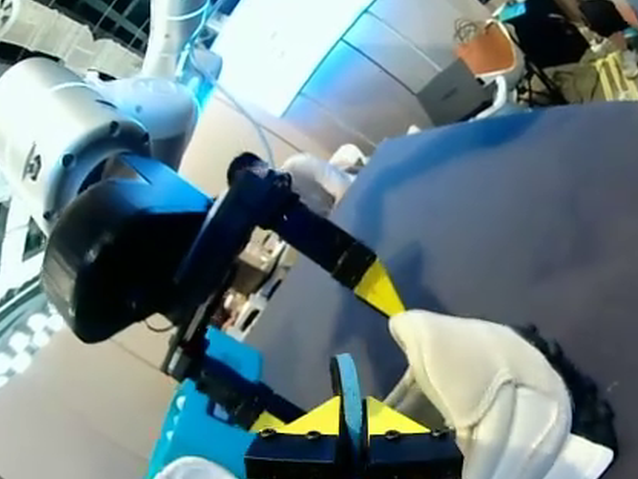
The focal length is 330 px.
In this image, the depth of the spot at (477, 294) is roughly 25.0 centimetres.
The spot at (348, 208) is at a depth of 83.7 centimetres.
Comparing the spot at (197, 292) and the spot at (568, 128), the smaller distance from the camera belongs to the spot at (197, 292).
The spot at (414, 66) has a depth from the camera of 169.4 centimetres.
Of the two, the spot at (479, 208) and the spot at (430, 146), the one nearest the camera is the spot at (479, 208).
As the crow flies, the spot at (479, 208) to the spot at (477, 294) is 11.6 centimetres.
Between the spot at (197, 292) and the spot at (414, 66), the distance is 197.0 centimetres.
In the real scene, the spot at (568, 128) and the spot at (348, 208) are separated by 61.6 centimetres, point to point.
